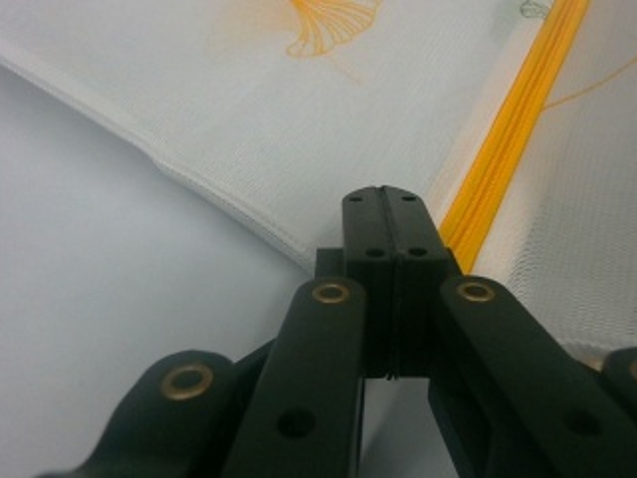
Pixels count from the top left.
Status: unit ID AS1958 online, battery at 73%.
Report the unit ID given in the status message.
The unit ID is AS1958.
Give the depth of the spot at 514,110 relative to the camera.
~5.0 inches.
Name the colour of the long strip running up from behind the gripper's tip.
yellow-orange
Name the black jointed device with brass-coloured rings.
a robot gripper
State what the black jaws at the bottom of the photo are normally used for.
gripping objects
